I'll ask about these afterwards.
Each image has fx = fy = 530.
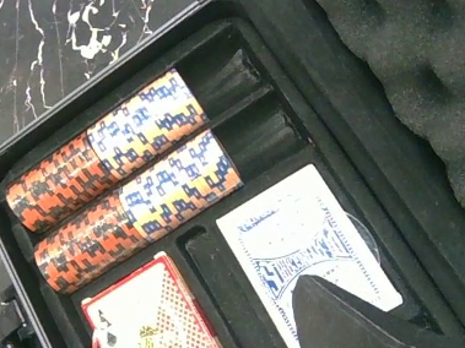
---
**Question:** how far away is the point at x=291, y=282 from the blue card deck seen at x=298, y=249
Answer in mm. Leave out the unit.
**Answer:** 19

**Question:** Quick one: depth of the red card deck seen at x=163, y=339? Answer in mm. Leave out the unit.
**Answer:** 309

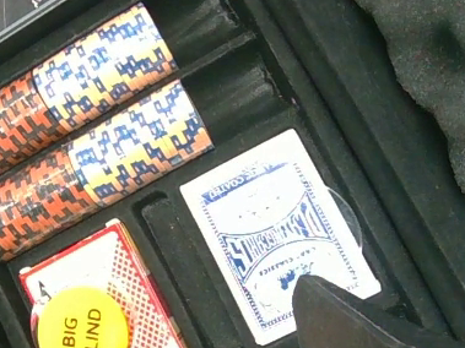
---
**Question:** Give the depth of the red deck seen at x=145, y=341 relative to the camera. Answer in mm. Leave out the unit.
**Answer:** 268

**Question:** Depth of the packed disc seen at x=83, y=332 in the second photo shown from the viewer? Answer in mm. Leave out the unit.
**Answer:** 258

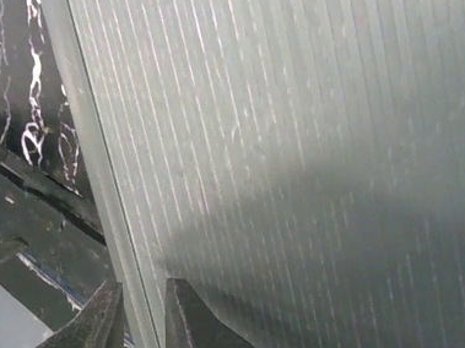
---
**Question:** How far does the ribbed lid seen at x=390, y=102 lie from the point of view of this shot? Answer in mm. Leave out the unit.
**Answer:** 121

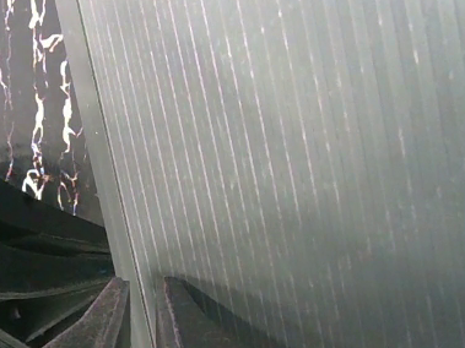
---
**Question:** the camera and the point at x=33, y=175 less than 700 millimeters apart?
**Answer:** Yes

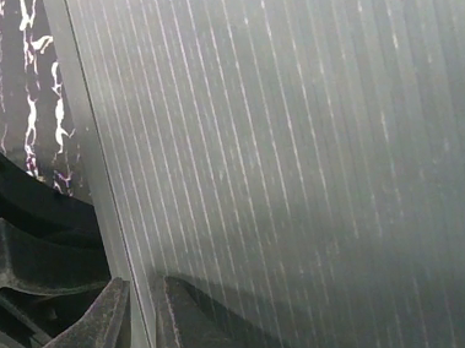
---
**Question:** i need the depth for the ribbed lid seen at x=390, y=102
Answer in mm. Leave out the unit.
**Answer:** 101

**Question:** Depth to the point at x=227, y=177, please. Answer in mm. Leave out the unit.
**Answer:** 130

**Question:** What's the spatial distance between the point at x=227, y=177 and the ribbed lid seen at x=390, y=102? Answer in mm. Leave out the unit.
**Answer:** 43

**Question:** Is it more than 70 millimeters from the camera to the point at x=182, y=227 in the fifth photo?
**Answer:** Yes

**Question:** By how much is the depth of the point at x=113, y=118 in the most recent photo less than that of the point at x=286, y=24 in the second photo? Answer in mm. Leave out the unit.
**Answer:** 99

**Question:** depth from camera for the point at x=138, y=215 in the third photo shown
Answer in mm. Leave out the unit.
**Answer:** 161

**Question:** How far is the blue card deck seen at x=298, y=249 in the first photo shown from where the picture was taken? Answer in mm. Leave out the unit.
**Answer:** 307

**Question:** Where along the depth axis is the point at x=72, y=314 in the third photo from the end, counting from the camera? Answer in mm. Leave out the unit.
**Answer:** 419

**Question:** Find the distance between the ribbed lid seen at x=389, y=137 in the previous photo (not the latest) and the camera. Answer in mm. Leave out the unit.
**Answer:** 103

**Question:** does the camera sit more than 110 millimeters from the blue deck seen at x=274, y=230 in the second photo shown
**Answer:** Yes

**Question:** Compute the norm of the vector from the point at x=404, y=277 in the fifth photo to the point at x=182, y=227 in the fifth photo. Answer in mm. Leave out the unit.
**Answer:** 60

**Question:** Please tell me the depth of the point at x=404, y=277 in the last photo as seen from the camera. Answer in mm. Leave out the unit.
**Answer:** 105

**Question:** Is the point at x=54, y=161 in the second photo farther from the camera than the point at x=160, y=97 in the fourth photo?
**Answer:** Yes

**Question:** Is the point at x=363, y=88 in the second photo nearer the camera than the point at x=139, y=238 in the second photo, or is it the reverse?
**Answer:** point at x=363, y=88 in the second photo

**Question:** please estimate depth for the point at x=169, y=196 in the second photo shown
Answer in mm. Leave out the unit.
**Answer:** 279

